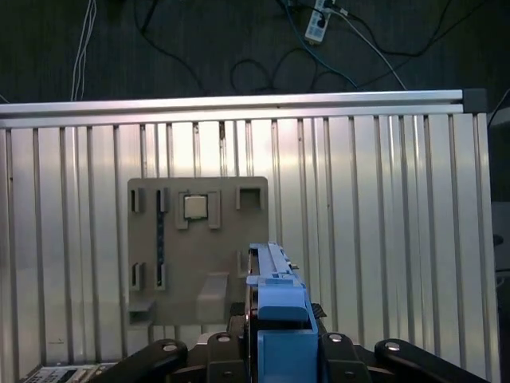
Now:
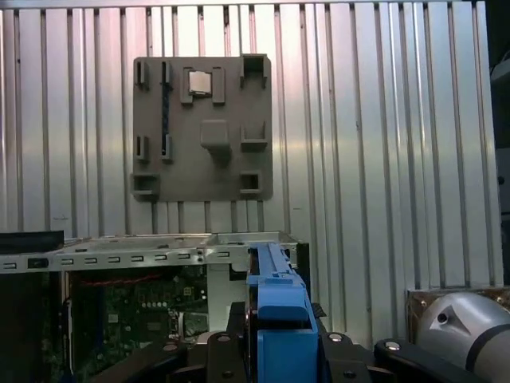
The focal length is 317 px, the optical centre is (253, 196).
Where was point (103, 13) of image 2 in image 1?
[97, 130]
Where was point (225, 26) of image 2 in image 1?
[221, 141]
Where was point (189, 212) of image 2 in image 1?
[185, 334]
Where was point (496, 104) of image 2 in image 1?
[496, 144]
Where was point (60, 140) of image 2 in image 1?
[55, 263]
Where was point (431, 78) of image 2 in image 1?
[431, 192]
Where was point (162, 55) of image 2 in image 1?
[156, 175]
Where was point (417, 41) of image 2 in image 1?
[417, 153]
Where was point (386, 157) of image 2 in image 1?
[385, 275]
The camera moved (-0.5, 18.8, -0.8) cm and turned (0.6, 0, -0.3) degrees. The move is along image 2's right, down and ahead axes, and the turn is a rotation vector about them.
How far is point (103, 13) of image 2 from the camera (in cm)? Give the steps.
In image 1: (97, 130)
Lens distortion: small
With the camera's turn undone = (97, 130) rotated by (-0.6, 0, 0.3) degrees = (98, 133)
Disparity in y = 133 − 13 = 120 px
Pixels from centre = 133 − 196 = -63 px
Depth = (focal length × move down − pixels from centre × move ahead) / disparity = (317 × 18.8 − (-63) × (-0.8)) / 120 = (5959.6 − 50.4) / 120 = 5909.2 / 120 = 49.2 cm
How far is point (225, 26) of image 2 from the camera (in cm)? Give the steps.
In image 1: (221, 141)
Lens distortion: small
With the camera's turn undone = (221, 141) rotated by (-0.6, 0, 0.3) degrees = (221, 144)
Disparity in y = 144 − 26 = 118 px
Pixels from centre = 144 − 196 = -52 px
Depth = (focal length × move down − pixels from centre × move ahead) / disparity = (317 × 18.8 − (-52) × (-0.8)) / 118 = (5959.6 − 41.6) / 118 = 5918 / 118 = 50.2 cm
